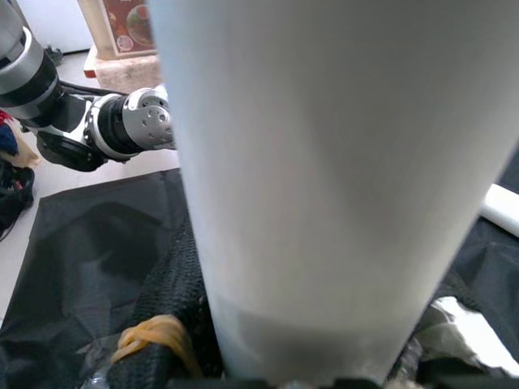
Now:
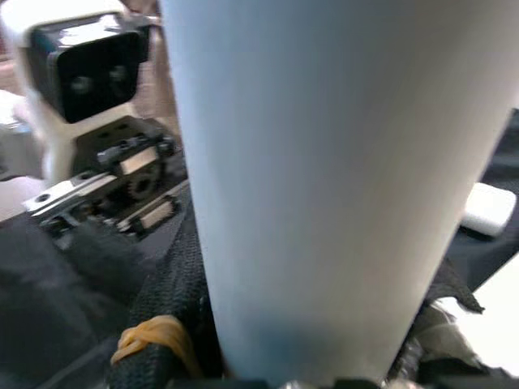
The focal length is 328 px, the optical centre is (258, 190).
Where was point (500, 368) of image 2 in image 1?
on the gripper
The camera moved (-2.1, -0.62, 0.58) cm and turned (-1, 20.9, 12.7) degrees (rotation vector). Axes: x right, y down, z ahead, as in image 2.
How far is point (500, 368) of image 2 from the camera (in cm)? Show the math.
Match in image 1: it moves with the camera, so can't triangulate
Depth ≈ 6.2 cm
